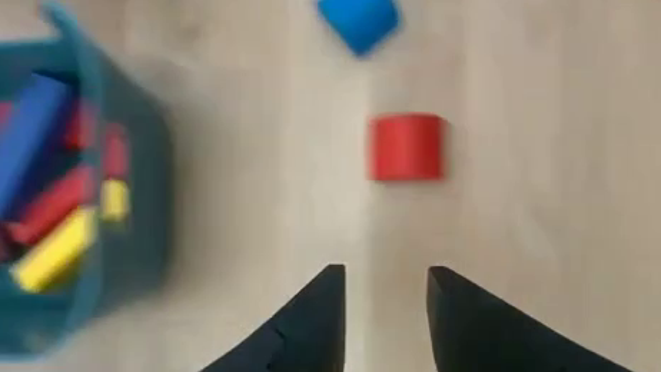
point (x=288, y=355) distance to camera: 6.5 cm
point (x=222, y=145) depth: 25.4 cm
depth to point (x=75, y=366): 25.5 cm
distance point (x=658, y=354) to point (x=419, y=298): 11.3 cm
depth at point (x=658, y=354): 20.5 cm
